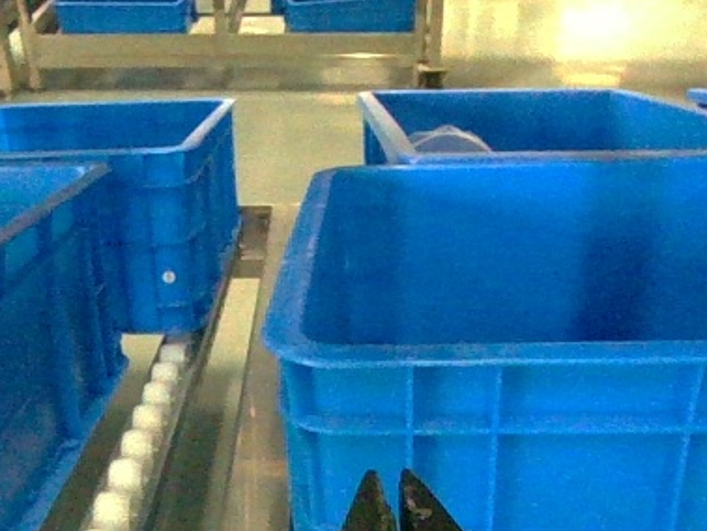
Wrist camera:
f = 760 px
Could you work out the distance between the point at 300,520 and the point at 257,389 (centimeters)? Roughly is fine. 28 cm
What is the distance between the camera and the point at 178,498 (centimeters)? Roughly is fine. 53 cm
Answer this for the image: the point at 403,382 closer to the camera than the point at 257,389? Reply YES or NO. YES
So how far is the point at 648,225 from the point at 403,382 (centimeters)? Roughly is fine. 37 cm
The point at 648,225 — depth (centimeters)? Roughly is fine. 56 cm
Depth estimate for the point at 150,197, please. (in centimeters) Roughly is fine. 62 cm
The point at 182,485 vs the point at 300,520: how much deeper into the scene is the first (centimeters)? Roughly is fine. 26 cm
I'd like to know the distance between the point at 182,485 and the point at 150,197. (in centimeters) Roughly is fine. 24 cm
